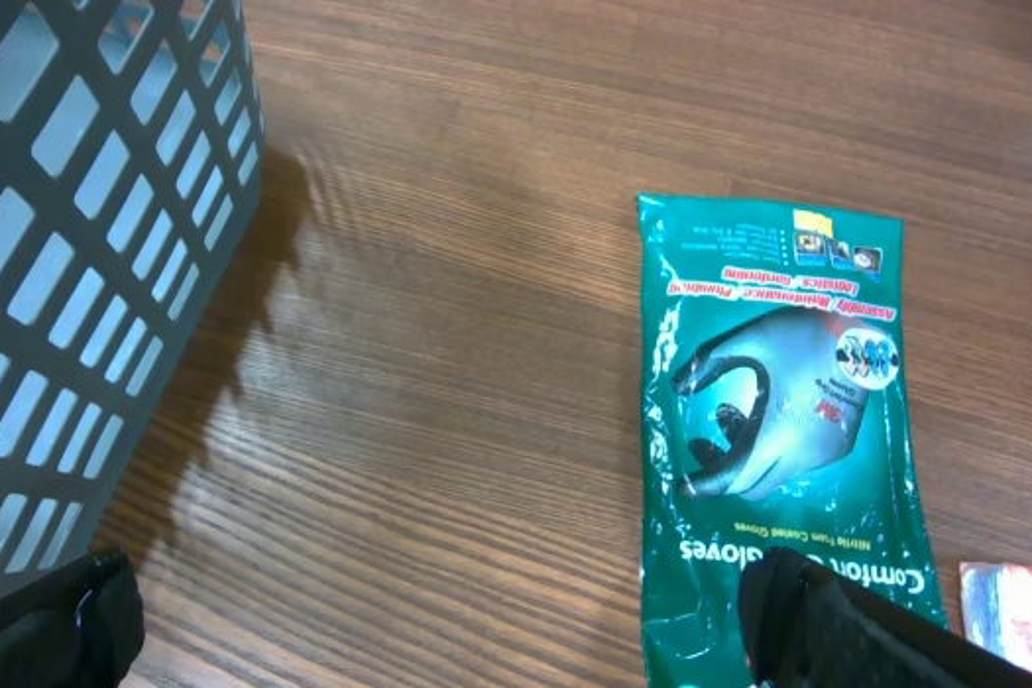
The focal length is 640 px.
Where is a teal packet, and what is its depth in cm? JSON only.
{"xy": [777, 425], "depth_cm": 29.8}
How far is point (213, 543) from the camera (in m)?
0.294
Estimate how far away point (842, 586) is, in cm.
7.8
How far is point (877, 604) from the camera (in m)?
0.073
